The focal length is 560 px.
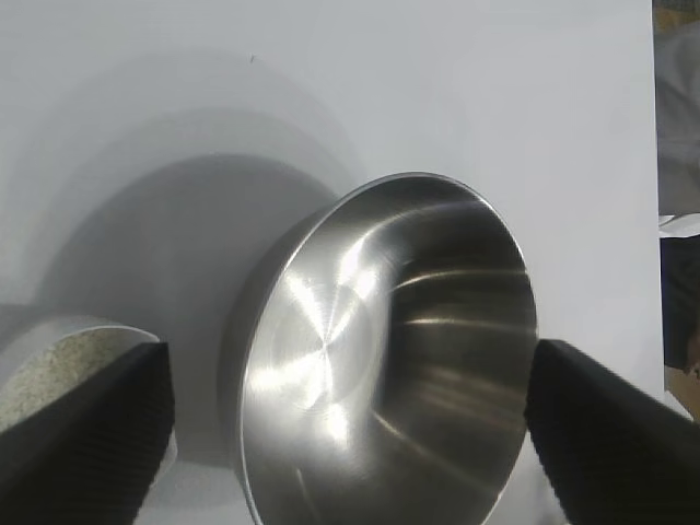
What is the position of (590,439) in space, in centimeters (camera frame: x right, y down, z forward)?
(4.0, 3.3, 9.7)

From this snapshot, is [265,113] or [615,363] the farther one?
[615,363]

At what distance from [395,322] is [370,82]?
17.7 centimetres

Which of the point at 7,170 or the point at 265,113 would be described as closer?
the point at 7,170

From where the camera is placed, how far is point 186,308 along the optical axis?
1.074ft

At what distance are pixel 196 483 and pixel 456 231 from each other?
0.708 ft

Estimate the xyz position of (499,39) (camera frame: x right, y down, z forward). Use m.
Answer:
(0.130, -0.191, 0.520)

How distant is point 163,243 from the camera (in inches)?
12.54

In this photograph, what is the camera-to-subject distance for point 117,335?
0.908ft

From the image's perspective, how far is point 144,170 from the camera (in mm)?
311

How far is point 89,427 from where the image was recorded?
0.088 m

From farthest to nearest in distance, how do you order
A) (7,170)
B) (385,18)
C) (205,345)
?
1. (385,18)
2. (205,345)
3. (7,170)

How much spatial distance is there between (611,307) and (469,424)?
36.3cm

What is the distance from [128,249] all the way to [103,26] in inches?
4.60

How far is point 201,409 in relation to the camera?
1.094 ft

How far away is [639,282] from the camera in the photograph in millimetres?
703

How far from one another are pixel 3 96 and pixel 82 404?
0.234m

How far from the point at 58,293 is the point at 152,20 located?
0.510ft

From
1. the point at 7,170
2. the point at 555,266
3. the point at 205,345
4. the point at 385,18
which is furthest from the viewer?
the point at 555,266

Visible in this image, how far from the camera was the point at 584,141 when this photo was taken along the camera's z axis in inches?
24.26

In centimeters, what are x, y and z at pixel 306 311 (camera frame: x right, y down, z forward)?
(-3.3, 4.2, 37.4)

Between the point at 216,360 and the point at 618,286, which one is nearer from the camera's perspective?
the point at 216,360

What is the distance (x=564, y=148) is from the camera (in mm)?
592
